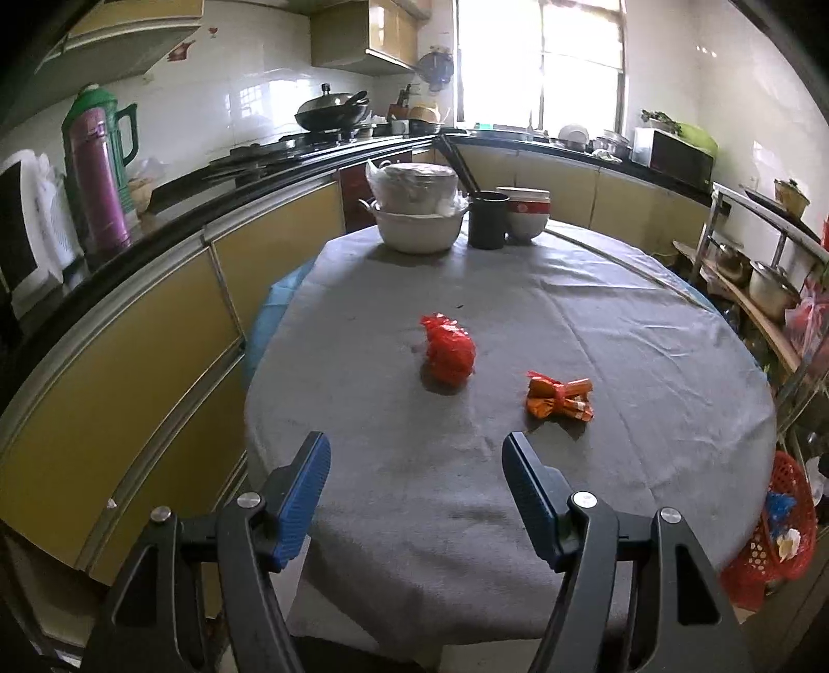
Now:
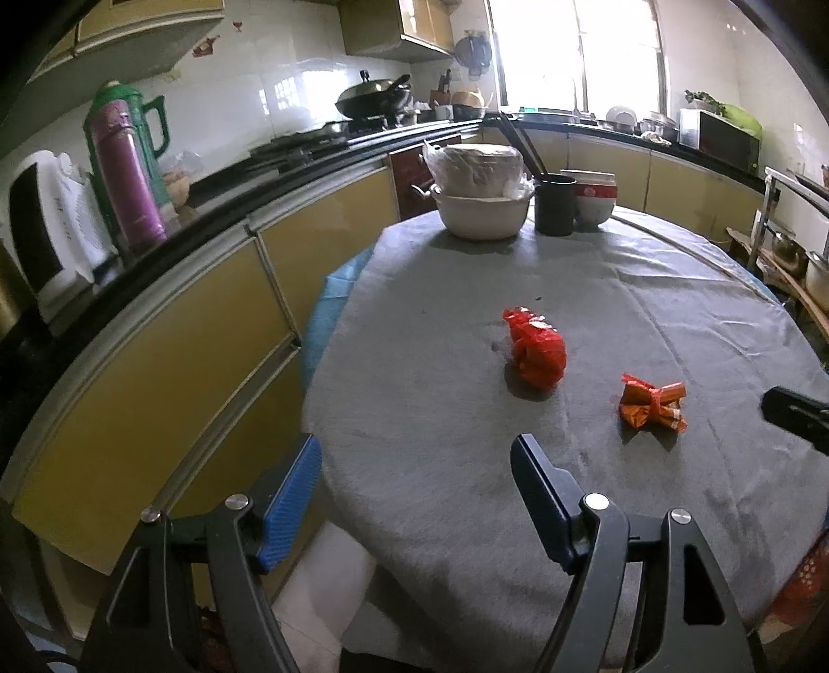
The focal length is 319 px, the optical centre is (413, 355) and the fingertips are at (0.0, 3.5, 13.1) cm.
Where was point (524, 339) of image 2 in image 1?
[435, 341]
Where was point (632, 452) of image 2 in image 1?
[537, 440]
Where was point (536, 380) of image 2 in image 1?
[445, 376]
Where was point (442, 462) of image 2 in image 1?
[357, 446]
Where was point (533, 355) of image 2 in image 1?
[442, 355]
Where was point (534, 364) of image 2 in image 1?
[443, 362]
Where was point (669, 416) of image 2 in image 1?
[573, 408]
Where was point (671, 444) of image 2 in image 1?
[578, 434]
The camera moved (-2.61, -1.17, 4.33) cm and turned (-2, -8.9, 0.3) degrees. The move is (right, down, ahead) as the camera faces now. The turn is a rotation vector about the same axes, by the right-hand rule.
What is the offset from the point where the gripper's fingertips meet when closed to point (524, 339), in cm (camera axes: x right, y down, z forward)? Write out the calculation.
Match in image 1: (435, 341)
Lens distortion: too large to triangulate
Estimated depth ≈ 25.6 cm
Right of the camera ≈ 9.3 cm
Down from the camera ≈ -1.3 cm
Offset = (right, down, depth) − fingertips = (9.3, -1.3, 25.6) − (0.0, 3.5, 13.1) = (9.3, -4.8, 12.5) cm
Is that point where the fingertips would close? no
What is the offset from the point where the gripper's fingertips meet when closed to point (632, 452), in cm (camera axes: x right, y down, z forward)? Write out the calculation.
Match in image 1: (537, 440)
Lens distortion: too large to triangulate
Estimated depth ≈ 20.5 cm
Right of the camera ≈ 17.7 cm
Down from the camera ≈ 7.9 cm
Offset = (right, down, depth) − fingertips = (17.7, 7.9, 20.5) − (0.0, 3.5, 13.1) = (17.7, 4.4, 7.4) cm
Is that point where the fingertips would close? no
